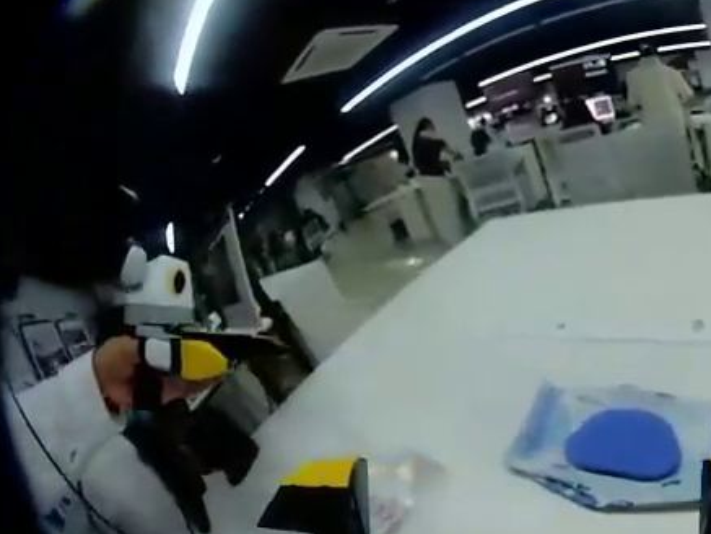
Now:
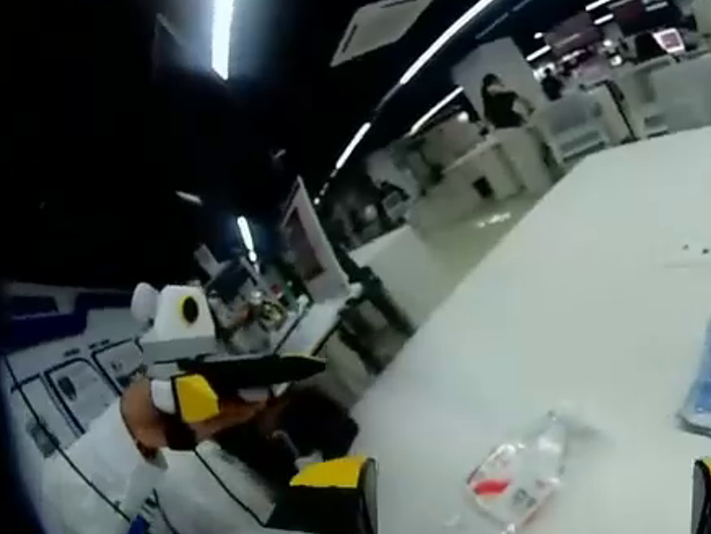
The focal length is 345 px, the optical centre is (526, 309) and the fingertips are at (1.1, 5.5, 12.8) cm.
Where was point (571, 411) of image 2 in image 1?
[424, 448]
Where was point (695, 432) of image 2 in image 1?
[515, 473]
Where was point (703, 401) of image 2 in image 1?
[525, 450]
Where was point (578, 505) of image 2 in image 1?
[423, 522]
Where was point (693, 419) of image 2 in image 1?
[515, 463]
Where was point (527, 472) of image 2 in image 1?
[388, 493]
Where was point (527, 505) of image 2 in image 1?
[387, 518]
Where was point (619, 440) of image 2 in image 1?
[457, 474]
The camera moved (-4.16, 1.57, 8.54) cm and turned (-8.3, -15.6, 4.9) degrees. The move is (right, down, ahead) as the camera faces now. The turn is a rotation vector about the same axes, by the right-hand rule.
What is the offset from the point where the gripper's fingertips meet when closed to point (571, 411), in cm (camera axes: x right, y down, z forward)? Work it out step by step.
Same point in image 1: (424, 448)
Lens distortion: too large to triangulate
Depth by eye ≈ 32.8 cm
Right of the camera ≈ 4.4 cm
Down from the camera ≈ 10.1 cm
From the fingertips = (right, down, depth) - fingertips = (4.4, 10.1, 32.8) - (1.1, 5.5, 12.8) = (3.3, 4.6, 20.0) cm
Is that point where the fingertips would close? no
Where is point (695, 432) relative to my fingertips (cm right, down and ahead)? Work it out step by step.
Same point in image 1: (515, 473)
Lens distortion: too large to triangulate
Depth by eye ≈ 23.8 cm
Right of the camera ≈ 13.4 cm
Down from the camera ≈ 9.8 cm
From the fingertips = (right, down, depth) - fingertips = (13.4, 9.8, 23.8) - (1.1, 5.5, 12.8) = (12.3, 4.3, 11.0) cm
Is that point where the fingertips would close? no
